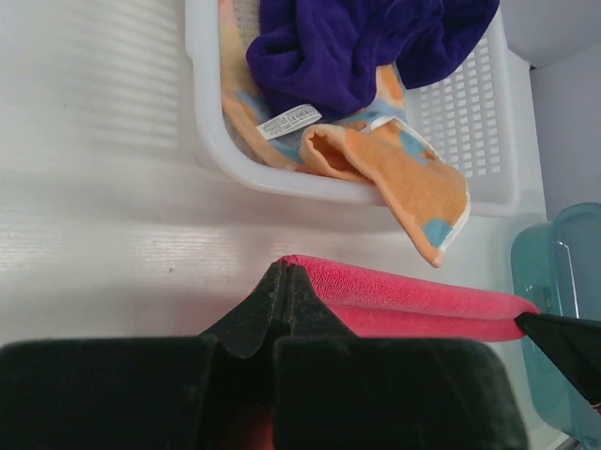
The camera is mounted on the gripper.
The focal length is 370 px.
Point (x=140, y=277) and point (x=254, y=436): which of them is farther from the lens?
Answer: Point (x=140, y=277)
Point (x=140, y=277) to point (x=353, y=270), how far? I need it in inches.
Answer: 5.6 inches
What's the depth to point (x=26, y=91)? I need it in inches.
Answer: 8.4 inches
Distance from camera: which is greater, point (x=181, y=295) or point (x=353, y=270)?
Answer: Point (x=181, y=295)
